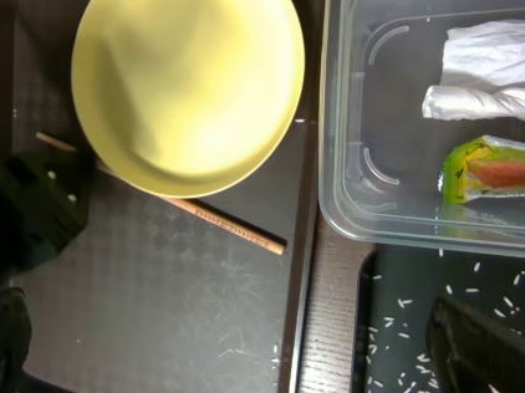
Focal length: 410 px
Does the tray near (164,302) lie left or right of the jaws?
Left.
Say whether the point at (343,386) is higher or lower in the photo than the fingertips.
Lower.
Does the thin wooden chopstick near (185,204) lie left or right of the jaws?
Left.
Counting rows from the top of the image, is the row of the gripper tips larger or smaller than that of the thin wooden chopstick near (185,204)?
Larger.
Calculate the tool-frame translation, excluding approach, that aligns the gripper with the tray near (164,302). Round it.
0.05 metres left, 0.16 metres down.
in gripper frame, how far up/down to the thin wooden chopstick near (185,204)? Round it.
0.08 metres down.
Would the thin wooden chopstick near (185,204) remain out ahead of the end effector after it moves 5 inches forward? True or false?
True.
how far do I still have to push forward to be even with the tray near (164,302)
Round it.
Approx. 0.19 metres.
